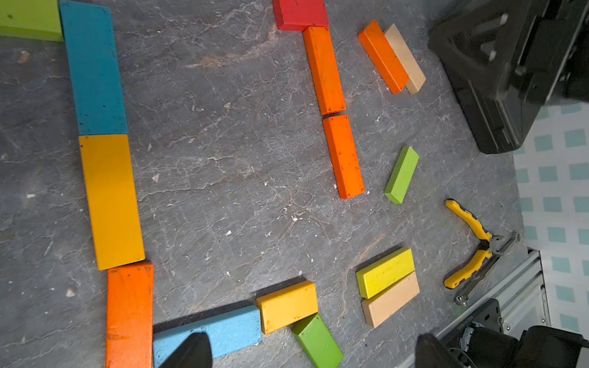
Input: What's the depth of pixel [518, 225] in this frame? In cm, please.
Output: Roughly 55.4 cm.
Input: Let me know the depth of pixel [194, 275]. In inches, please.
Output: Maybe 9.9 in.
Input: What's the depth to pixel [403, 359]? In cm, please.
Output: 36.7 cm or so.
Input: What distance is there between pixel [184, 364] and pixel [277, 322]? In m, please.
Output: The distance is about 0.203 m.
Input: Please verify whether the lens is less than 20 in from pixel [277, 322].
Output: yes
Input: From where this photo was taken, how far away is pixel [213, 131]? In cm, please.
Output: Around 26.8 cm.
